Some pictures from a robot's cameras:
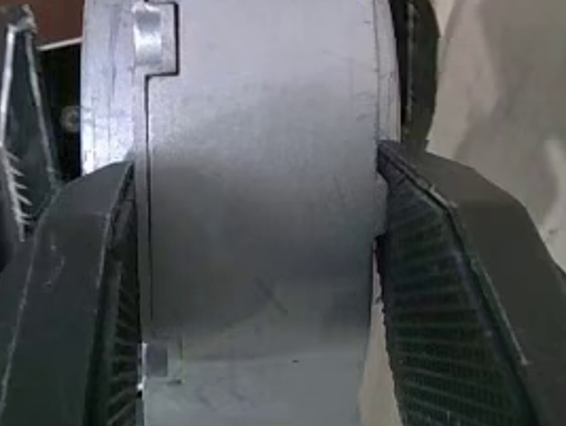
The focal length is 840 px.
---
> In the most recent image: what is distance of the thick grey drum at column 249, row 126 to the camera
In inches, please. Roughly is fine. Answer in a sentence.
The z-distance from the camera to the thick grey drum at column 249, row 126 is 4 inches.
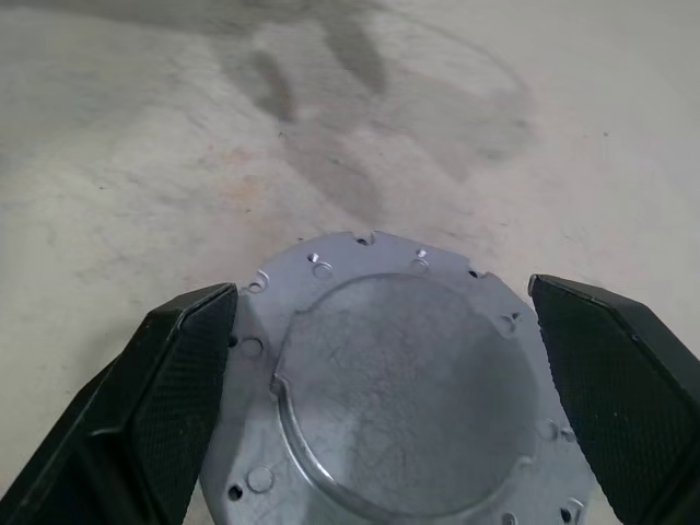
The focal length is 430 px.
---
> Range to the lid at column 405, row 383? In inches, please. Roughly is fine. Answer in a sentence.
From the viewpoint of this photo, the lid at column 405, row 383 is 4 inches away.
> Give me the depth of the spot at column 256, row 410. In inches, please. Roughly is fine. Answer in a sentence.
The depth of the spot at column 256, row 410 is 3 inches.
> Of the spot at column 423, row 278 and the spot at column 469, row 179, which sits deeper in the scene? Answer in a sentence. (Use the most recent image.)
Of the spot at column 423, row 278 and the spot at column 469, row 179, the one with the larger depth is the spot at column 469, row 179.
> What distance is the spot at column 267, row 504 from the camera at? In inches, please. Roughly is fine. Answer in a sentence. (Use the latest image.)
The spot at column 267, row 504 is at a depth of 3 inches.
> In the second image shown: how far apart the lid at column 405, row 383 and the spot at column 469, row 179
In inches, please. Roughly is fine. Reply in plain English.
Straight-line distance, the lid at column 405, row 383 to the spot at column 469, row 179: 4 inches.
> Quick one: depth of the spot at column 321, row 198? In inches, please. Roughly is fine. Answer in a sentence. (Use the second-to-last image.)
Looking through the camera, the spot at column 321, row 198 is about 4 inches away.
